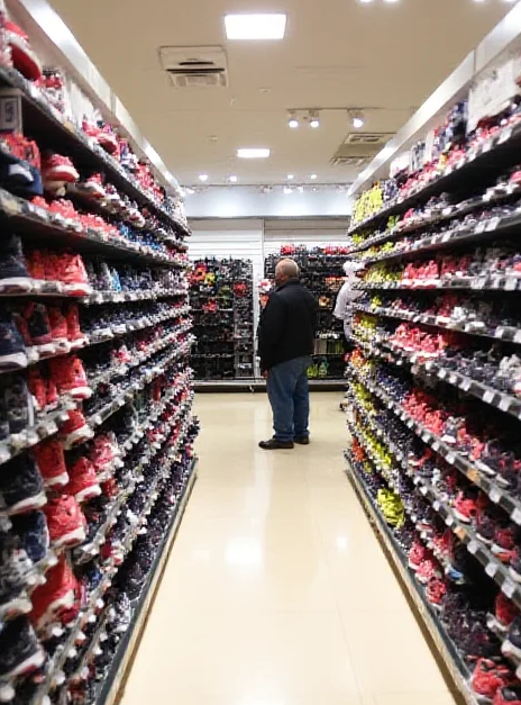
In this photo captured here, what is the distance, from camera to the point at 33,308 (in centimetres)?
223

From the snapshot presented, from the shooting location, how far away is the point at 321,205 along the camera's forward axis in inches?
488

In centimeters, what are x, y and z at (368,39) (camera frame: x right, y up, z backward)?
(91, 260, -536)

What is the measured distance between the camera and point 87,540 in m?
2.65

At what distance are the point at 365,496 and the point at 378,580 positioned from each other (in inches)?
52.3

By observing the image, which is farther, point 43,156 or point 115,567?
point 115,567

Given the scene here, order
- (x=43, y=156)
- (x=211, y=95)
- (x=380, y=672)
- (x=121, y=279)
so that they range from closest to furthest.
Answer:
(x=43, y=156) < (x=380, y=672) < (x=121, y=279) < (x=211, y=95)

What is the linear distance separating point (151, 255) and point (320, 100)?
353cm

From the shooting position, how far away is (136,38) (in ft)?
17.3

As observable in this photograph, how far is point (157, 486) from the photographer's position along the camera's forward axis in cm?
445

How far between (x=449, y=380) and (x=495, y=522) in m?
0.74

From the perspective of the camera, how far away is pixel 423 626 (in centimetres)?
341

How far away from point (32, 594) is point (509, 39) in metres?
2.77

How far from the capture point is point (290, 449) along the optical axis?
7.55 meters

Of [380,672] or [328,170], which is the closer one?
[380,672]

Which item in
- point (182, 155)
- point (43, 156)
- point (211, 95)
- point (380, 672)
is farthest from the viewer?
point (182, 155)

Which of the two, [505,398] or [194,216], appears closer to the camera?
[505,398]

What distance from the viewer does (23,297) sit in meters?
2.37

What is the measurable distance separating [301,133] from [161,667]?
6.72 m

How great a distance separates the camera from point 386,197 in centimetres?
495

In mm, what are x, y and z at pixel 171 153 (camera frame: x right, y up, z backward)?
(-1279, 2847, -9193)

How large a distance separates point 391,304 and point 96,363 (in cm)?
265

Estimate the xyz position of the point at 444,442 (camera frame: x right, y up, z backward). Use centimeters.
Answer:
(97, -47, -331)
